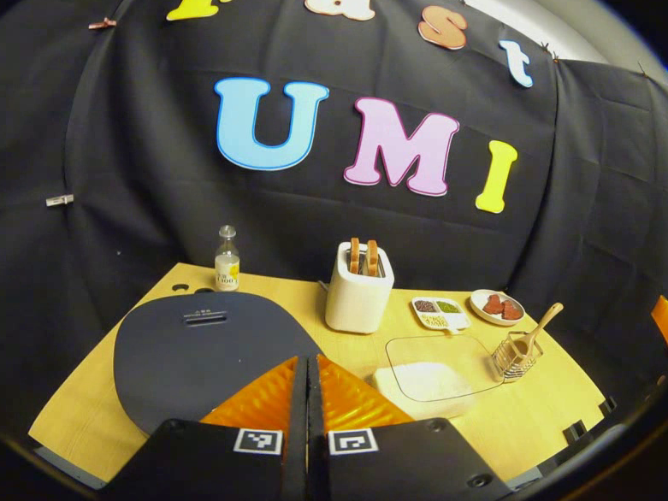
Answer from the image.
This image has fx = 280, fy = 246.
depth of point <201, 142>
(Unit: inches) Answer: 25.4 in
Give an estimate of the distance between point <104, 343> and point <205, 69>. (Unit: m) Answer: 0.840 m
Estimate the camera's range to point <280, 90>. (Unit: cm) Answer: 62.7 cm
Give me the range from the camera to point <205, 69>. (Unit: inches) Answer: 22.2 in
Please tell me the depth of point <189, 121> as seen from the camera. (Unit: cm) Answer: 61.6 cm
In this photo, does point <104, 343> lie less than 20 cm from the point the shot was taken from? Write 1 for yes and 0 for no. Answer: 0
